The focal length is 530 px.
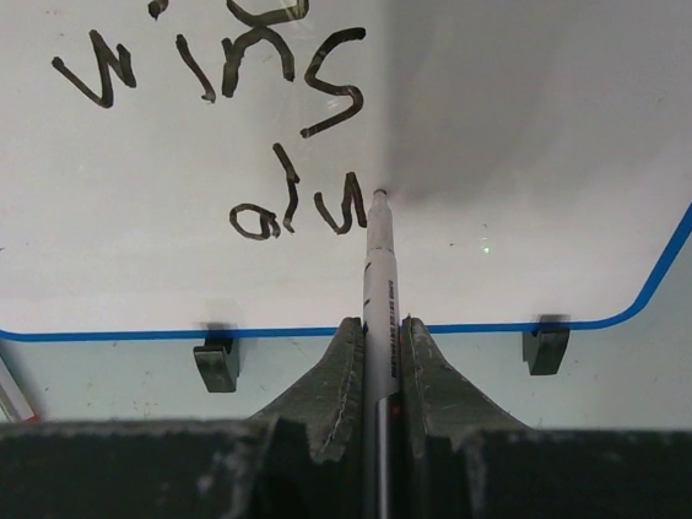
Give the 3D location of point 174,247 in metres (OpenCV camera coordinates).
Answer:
(-0.064, -0.005, 0.203)

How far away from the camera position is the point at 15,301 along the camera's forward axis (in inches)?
9.18

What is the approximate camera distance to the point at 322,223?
0.19 metres

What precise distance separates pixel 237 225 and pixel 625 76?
0.13m

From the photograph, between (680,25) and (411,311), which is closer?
(680,25)

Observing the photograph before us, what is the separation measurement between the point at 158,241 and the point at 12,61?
7.3 centimetres

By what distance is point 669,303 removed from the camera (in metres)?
0.25

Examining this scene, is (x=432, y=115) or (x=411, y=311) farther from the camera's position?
(x=411, y=311)

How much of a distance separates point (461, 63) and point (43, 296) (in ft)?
0.63

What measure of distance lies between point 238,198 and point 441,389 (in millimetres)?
114

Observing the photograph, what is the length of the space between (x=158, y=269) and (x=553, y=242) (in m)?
0.15

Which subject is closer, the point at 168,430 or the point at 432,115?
the point at 168,430

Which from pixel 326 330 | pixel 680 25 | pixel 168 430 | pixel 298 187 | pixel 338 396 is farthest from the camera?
pixel 326 330

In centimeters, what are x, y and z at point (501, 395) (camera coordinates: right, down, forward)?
(7.8, 6.8, 25.7)

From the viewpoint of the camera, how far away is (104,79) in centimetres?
15.1

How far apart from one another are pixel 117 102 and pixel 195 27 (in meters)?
0.04

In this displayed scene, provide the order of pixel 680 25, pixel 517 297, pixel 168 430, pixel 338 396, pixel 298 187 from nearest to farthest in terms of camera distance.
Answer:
pixel 168 430
pixel 338 396
pixel 680 25
pixel 298 187
pixel 517 297

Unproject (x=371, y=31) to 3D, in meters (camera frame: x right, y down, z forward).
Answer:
(0.007, -0.058, 0.136)

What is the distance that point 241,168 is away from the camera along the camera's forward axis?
17.3 cm

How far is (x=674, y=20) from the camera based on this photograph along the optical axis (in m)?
0.13

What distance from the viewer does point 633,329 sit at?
253 millimetres

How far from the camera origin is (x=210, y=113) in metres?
0.16

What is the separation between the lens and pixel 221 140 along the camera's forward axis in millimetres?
165
